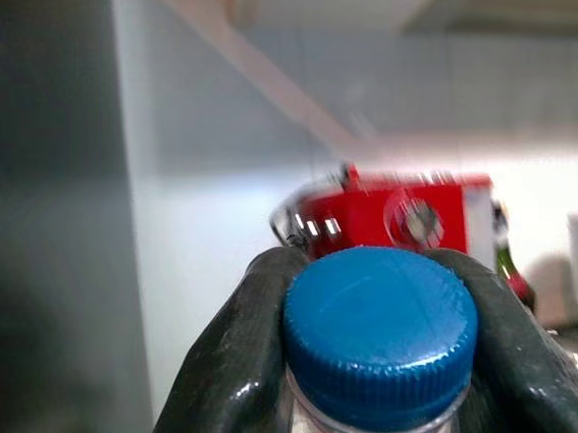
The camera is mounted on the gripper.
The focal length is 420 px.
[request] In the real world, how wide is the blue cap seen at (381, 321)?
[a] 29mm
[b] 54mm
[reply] a
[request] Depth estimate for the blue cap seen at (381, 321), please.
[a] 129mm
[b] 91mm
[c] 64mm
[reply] c
